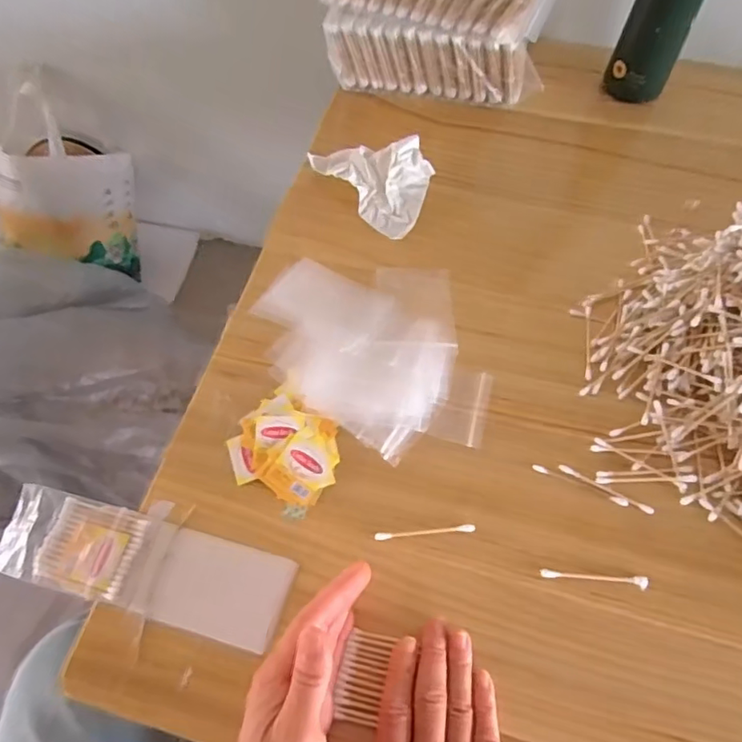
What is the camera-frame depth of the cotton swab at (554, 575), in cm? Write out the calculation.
Opposite edges: (539, 575), (649, 584)
Physical size across the line of sight ≈ 8.1 cm
Size in the image = sqrt((649 - 539)^2 + (584 - 575)^2) = 110 px
Focal length ≈ 570 px
Depth = focal length * physical size / size in the image = 570 * 8.1 / 110 = 42.0 cm
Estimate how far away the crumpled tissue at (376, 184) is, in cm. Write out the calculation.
Opposite edges: (312, 169), (434, 169)
Physical size across the line of sight ≈ 12.8 cm
Size in the image = 434 - 312 = 122 px
Depth = focal length * physical size / size in the image = 570 * 12.8 / 122 = 59.8 cm
